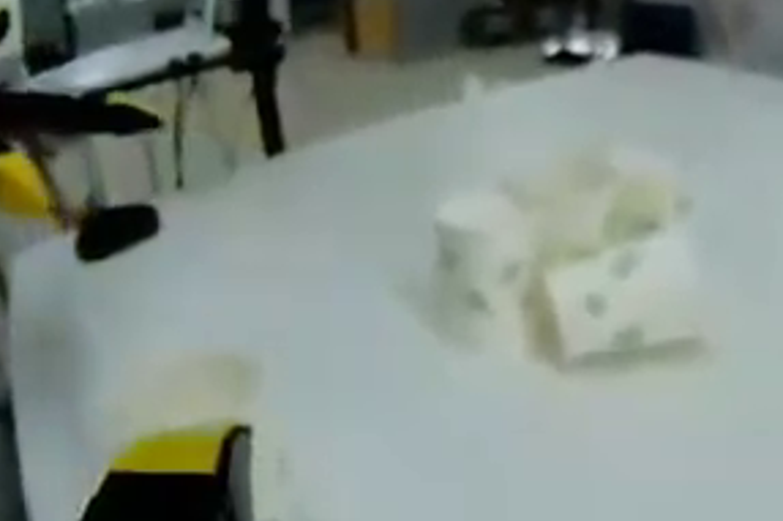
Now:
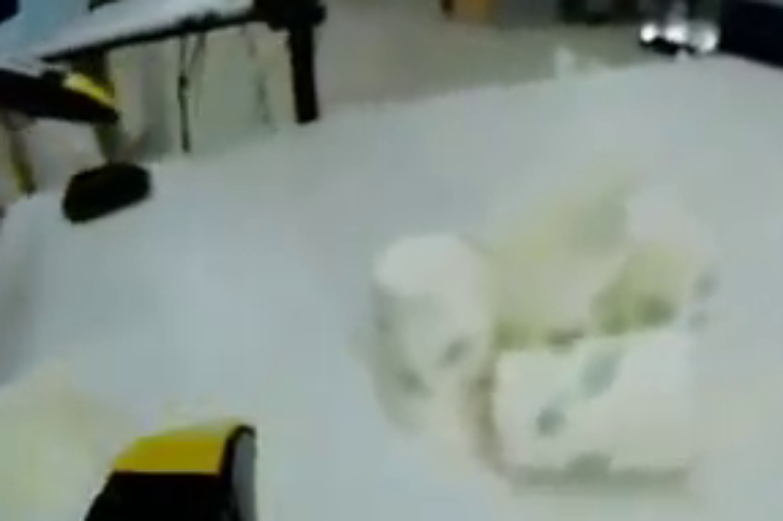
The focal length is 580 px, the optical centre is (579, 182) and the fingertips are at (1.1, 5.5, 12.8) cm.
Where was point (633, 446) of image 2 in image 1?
[660, 318]
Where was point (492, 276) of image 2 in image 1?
[527, 212]
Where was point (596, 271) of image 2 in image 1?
[599, 201]
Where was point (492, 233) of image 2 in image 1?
[516, 181]
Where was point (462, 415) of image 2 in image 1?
[521, 321]
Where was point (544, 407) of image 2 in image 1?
[589, 293]
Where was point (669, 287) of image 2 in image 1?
[656, 208]
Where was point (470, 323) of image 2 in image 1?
[517, 249]
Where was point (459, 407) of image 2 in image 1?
[519, 315]
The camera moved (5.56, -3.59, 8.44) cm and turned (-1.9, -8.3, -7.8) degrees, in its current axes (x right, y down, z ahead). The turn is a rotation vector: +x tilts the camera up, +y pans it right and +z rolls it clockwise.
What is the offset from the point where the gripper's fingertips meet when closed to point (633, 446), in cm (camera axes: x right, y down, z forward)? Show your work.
Same point in image 1: (660, 318)
Lens distortion: too large to triangulate
Depth ≈ 21.9 cm
Right of the camera ≈ 2.2 cm
Down from the camera ≈ 10.8 cm
Offset = (right, down, depth) - fingertips = (2.2, 10.8, 21.9) - (1.1, 5.5, 12.8) = (1.1, 5.3, 9.1) cm
If I closed now, would that point be between the fingertips? no
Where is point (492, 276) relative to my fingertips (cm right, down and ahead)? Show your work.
Same point in image 1: (527, 212)
Lens distortion: small
With the camera's turn undone = (527, 212) rotated by (1.9, 8.3, 7.8) degrees = (609, 191)
Parallax in x = 609 - 492 = 117 px
Pixels from centre = 609 - 579 = 30 px
Depth = (focal length × move right - pixels from centre × move ahead) / parallax = (580 × 5.56 - 30 × 8.44) / 117 = (3224.8 - 253.2) / 117 = 2971.6 / 117 = 25.4 cm
Right of the camera = (x - centre x) × depth / focal length = (492 - 579) × 25.4 / 580 = -3.8 cm
Down from the camera = (y - centre y) × depth / focal length = (276 - 182) × 25.4 / 580 = 4.1 cm
Offset = (right, down, depth) - fingertips = (-3.8, 4.1, 25.4) - (1.1, 5.5, 12.8) = (-4.9, -1.4, 12.6) cm
If I closed now, would that point be between the fingertips? no
